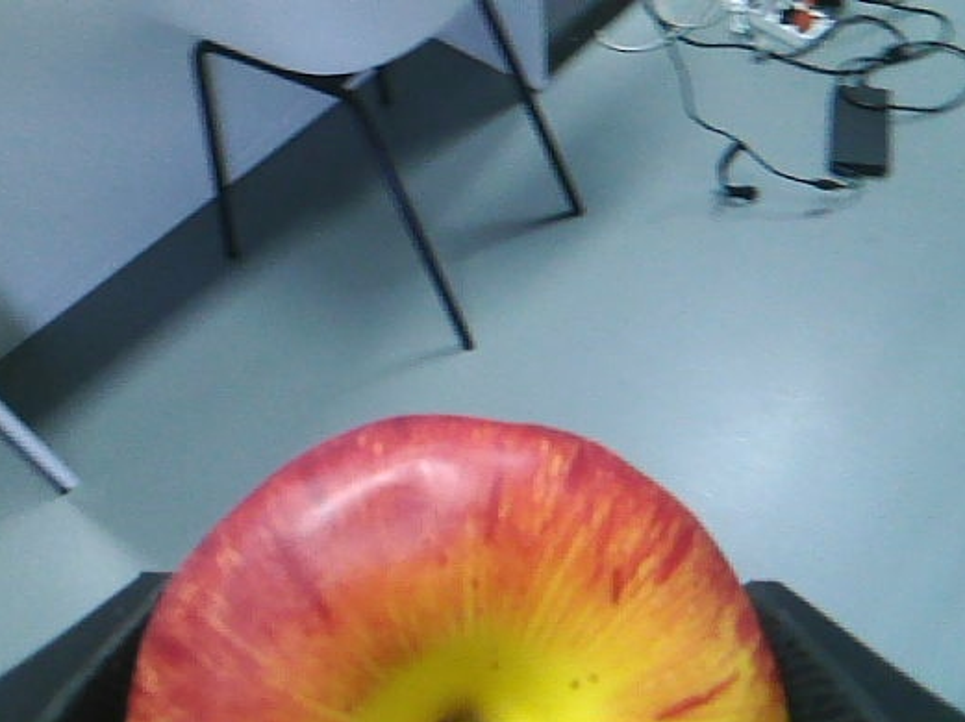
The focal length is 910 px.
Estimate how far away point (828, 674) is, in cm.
9.4
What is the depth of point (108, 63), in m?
1.431
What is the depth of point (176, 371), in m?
1.564
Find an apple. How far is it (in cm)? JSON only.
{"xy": [458, 658], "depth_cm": 9.8}
